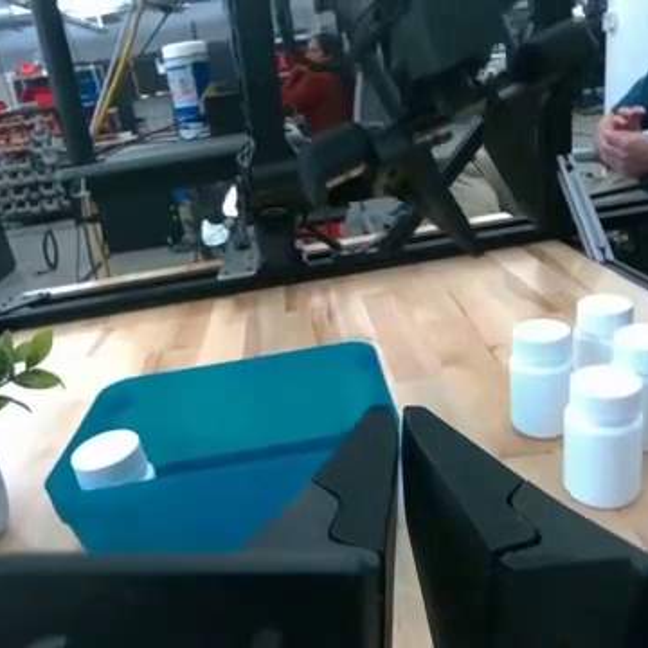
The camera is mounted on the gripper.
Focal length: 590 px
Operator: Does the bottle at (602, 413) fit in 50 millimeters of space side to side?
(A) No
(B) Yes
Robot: B
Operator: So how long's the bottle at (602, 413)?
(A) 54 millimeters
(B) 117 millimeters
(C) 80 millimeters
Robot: C
